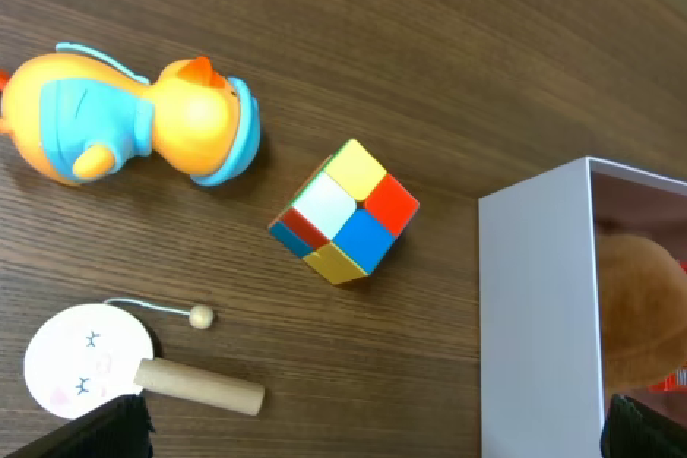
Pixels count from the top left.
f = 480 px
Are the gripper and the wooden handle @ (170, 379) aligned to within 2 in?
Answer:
No.
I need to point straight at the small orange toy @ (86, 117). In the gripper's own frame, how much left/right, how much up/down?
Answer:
11.5 cm left and 3.8 cm up.
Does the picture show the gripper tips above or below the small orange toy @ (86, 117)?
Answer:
Below.
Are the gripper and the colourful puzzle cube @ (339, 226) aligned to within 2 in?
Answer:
Yes.
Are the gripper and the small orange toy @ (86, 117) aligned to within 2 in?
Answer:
No.
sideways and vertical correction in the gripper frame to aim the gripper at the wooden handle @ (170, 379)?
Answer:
9.4 cm left and 7.5 cm down.
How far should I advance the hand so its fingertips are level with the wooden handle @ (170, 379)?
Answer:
9.7 cm.
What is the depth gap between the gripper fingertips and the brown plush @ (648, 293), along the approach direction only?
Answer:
16.5 cm.
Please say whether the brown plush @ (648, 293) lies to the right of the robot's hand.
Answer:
Yes.
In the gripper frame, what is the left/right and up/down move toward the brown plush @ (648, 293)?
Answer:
15.7 cm right and 7.0 cm down.
